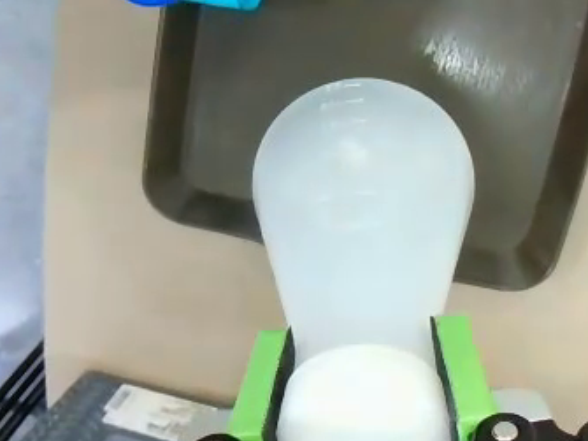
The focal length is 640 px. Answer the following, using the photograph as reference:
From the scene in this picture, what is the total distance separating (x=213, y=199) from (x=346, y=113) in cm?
25.4

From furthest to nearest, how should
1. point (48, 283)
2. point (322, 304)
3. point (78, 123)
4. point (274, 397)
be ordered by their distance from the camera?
1. point (48, 283)
2. point (78, 123)
3. point (322, 304)
4. point (274, 397)

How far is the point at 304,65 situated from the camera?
410mm

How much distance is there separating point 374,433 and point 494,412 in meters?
0.024

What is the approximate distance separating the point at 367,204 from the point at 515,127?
0.263m

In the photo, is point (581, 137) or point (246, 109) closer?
point (581, 137)

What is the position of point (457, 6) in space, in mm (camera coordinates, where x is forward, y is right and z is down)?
(382, 104, -136)

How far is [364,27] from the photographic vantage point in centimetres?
39.5

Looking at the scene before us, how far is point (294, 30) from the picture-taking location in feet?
1.318

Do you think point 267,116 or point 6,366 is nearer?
point 267,116

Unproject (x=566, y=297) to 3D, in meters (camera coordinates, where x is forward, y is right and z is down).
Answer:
(0.446, 0.203, 0.060)

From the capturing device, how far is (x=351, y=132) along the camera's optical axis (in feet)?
0.655

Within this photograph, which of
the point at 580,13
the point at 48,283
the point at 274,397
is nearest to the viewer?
the point at 274,397

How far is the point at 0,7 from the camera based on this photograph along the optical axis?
4.446ft

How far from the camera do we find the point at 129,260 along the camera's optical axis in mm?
483

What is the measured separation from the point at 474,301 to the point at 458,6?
0.212m

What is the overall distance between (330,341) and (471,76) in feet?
0.991

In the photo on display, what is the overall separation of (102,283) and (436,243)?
37.2cm

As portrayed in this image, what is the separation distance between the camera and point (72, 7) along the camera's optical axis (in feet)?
1.374

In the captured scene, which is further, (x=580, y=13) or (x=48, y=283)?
(x=48, y=283)

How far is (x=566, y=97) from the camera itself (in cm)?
39.1

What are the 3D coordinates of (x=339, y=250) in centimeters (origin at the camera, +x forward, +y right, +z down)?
(16.8, 1.2, 0.8)

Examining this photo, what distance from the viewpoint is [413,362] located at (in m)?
0.125
